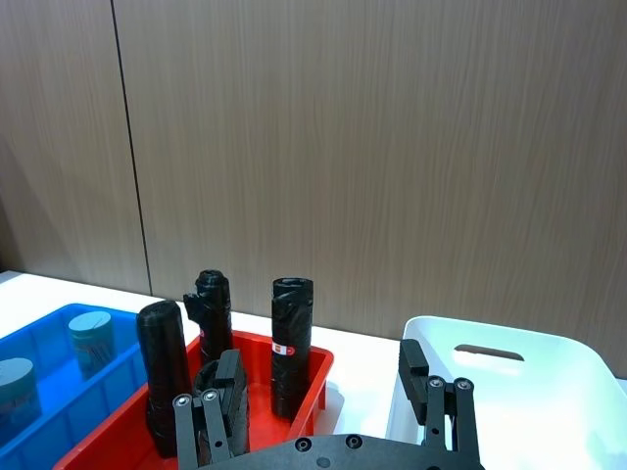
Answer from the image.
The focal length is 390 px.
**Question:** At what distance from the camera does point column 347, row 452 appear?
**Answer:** 103 millimetres.

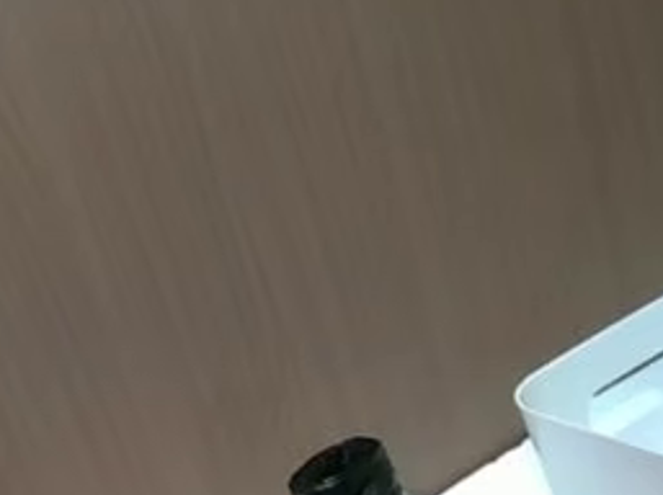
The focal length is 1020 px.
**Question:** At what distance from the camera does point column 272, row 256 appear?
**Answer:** 601 millimetres.

